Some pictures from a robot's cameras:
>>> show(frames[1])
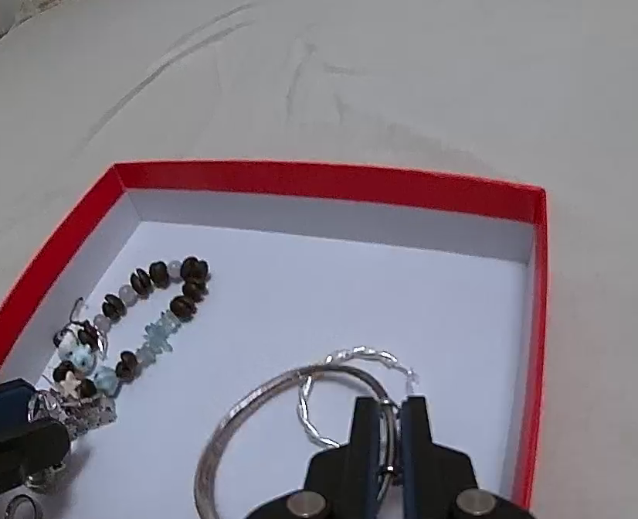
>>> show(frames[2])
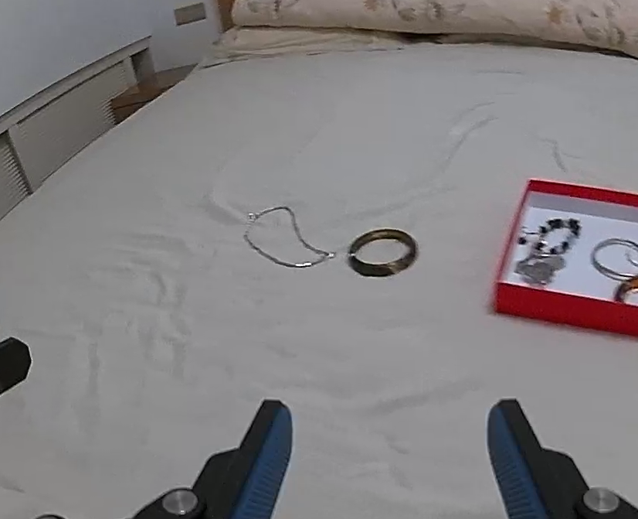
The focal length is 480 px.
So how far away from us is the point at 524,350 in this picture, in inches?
about 14.4 inches
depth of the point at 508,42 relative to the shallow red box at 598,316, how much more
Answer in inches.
about 35.3 inches
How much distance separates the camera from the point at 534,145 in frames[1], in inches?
about 9.2 inches
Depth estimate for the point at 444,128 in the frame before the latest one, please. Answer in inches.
about 10.1 inches
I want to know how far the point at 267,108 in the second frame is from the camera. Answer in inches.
about 39.9 inches
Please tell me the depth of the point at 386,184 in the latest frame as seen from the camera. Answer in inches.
about 24.9 inches
